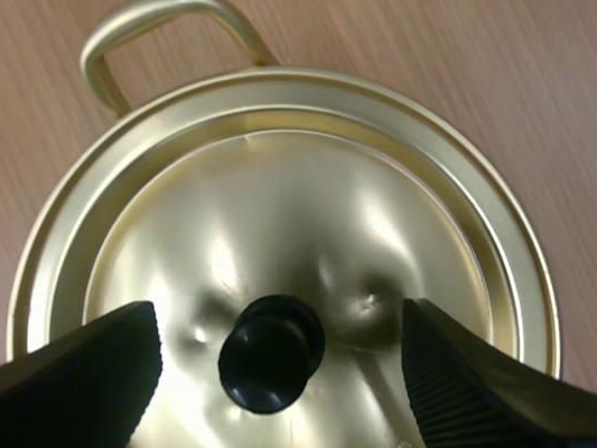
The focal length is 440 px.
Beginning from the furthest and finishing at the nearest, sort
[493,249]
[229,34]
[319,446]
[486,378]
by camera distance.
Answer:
[229,34] > [319,446] > [493,249] > [486,378]

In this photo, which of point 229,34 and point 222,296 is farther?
point 229,34

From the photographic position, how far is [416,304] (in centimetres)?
11.2

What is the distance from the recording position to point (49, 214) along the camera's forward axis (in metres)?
0.146

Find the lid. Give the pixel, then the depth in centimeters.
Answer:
(297, 207), 14.6 centimeters

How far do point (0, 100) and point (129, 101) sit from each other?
6.8cm

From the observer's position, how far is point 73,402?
0.088 metres

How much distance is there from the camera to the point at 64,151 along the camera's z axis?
0.223m

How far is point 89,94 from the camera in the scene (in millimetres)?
221

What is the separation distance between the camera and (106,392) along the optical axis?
0.327ft

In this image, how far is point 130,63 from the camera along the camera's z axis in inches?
8.58

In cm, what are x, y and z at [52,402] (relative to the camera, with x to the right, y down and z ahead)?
(-4.4, 3.2, 8.2)

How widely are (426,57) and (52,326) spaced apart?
0.616 ft

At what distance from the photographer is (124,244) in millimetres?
151

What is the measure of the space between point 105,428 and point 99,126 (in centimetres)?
16.3

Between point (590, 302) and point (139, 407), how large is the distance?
191 mm

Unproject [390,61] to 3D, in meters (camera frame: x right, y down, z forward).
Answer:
(0.044, -0.078, 0.202)

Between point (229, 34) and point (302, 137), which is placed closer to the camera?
point (302, 137)
